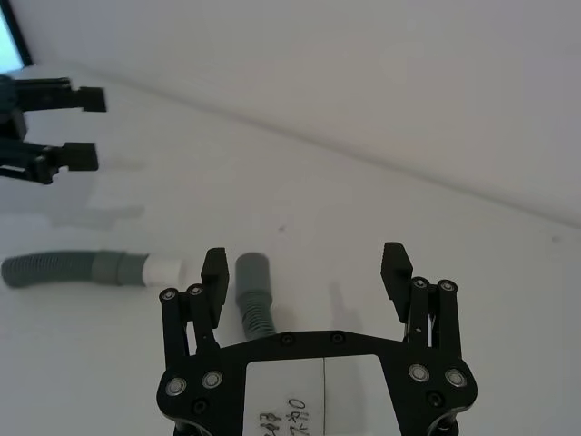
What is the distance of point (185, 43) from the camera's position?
529 mm

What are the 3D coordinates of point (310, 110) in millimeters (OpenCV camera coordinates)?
(28, -150, 497)

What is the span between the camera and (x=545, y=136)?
1.211 ft

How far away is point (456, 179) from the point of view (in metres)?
0.454

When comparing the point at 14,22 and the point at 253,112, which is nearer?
the point at 253,112

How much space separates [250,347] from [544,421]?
0.838ft

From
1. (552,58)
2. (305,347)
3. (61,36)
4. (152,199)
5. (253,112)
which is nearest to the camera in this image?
(305,347)

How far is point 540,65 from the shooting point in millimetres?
335

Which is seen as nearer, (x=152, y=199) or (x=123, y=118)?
(x=152, y=199)

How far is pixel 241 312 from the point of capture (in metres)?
0.315

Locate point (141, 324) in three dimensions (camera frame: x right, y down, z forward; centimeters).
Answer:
(-12.5, 8.9, 29.9)

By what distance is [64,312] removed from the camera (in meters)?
0.305

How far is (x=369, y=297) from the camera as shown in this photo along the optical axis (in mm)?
334

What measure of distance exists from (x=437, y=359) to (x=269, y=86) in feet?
1.519

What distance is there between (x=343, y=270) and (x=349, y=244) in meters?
0.037

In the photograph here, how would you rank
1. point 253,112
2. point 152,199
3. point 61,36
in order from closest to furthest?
point 152,199
point 253,112
point 61,36

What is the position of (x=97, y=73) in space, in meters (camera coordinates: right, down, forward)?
(-0.363, -0.274, 0.669)

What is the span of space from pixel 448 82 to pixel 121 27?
50.7cm

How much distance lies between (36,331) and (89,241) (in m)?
0.104

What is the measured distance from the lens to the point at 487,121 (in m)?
0.390

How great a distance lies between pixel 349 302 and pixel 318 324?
4.0 centimetres

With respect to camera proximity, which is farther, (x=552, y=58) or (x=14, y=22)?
(x=14, y=22)

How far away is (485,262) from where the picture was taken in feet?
1.218
